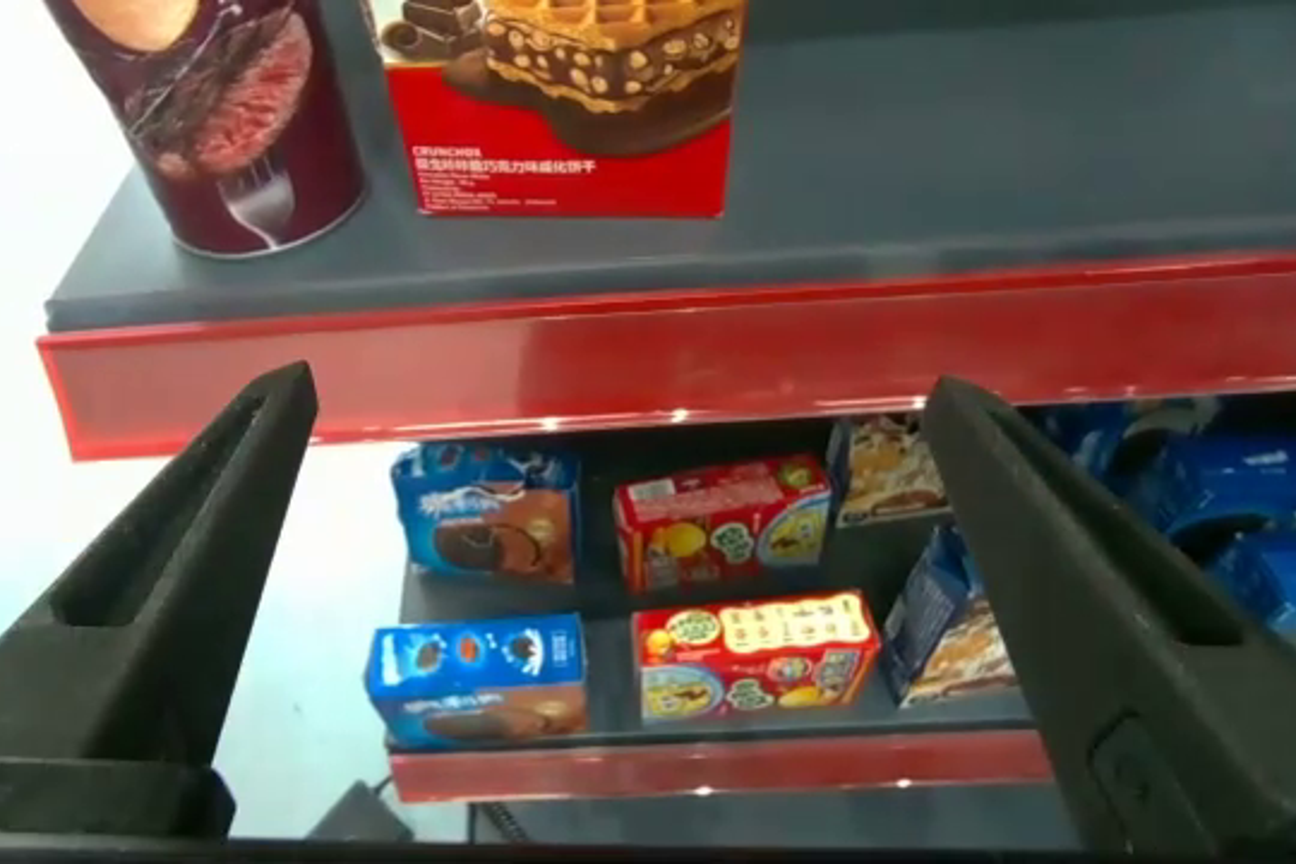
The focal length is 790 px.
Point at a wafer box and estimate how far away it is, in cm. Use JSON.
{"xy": [558, 97], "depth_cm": 20.3}
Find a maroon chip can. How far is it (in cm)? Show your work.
Pixel: (234, 121)
Endpoints: (124, 134), (333, 80)
Size in the image = √((333 − 124)² + (134 − 80)²) = 216 px
Physical size ≈ 5.8 cm
Distance = focal length × physical size ÷ size in the image = 790 × 5.8 ÷ 216 = 21.2 cm
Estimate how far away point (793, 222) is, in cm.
22.7
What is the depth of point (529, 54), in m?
0.20
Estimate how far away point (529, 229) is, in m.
0.23
